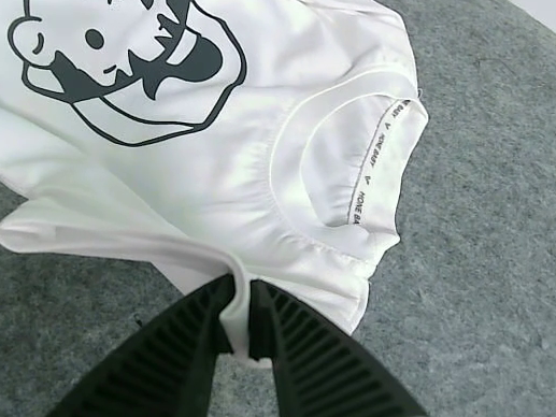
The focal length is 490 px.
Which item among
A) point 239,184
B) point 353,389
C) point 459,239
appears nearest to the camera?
point 353,389

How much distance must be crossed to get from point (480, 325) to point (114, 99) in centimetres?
21.7

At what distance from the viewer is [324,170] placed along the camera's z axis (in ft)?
0.77

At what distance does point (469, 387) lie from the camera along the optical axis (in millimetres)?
245

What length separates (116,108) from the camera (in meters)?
0.22

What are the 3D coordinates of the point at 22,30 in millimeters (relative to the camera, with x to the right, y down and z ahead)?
(-116, -81, 224)

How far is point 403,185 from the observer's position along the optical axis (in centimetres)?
29.0

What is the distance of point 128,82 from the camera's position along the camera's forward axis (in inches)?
9.00

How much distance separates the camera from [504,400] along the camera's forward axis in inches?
9.72

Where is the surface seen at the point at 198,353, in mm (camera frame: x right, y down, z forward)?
(-16, 29, 100)

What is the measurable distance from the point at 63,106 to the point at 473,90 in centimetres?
26.6

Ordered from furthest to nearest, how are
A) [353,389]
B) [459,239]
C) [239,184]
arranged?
[459,239]
[239,184]
[353,389]

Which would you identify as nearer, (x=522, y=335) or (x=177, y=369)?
(x=177, y=369)

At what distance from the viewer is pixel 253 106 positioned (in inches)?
9.28

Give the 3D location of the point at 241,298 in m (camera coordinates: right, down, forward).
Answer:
(-0.009, 0.022, 0.120)

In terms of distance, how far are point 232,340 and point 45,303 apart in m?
0.13

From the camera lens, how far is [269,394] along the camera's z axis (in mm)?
219

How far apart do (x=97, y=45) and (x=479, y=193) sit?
0.23 metres

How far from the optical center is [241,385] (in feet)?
0.71

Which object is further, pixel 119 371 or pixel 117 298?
pixel 117 298

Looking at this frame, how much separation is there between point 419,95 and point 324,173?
12.1 cm

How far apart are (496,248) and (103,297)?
0.22 meters

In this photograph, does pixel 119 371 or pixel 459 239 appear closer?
pixel 119 371
